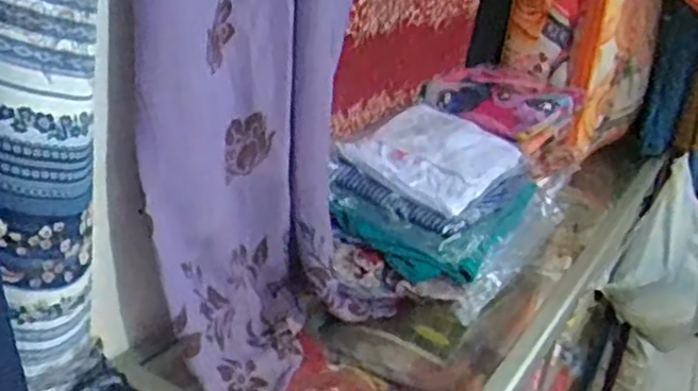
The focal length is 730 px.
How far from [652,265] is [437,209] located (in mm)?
1246

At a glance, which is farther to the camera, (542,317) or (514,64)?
(514,64)

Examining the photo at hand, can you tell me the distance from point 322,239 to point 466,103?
0.492m

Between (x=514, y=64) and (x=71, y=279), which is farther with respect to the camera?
(x=514, y=64)

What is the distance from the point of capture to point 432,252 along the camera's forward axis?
937mm

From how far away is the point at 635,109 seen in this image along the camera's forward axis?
156.3 cm

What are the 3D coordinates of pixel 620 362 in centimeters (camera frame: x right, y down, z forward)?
(86.4, 53.3, 231.0)

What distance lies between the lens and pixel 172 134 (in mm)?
655

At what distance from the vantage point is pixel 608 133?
1537 mm

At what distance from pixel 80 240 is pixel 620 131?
4.118 ft

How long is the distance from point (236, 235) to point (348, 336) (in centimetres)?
34.3

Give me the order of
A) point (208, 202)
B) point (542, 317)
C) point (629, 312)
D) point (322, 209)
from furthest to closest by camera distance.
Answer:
point (629, 312), point (542, 317), point (322, 209), point (208, 202)

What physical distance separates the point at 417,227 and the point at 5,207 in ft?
1.732

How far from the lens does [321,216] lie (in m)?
0.862

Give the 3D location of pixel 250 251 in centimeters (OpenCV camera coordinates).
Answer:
(-11.4, 6.5, 84.0)

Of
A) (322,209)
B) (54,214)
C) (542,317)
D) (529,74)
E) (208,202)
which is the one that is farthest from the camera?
(529,74)

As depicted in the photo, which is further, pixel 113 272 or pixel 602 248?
pixel 602 248

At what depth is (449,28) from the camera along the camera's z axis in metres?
1.218

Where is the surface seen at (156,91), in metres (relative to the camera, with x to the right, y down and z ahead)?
(-0.165, -0.089, 0.625)

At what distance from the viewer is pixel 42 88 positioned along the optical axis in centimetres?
52.2

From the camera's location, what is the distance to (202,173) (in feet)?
2.348

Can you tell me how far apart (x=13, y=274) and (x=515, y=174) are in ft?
2.516

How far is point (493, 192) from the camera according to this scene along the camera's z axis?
1.035m
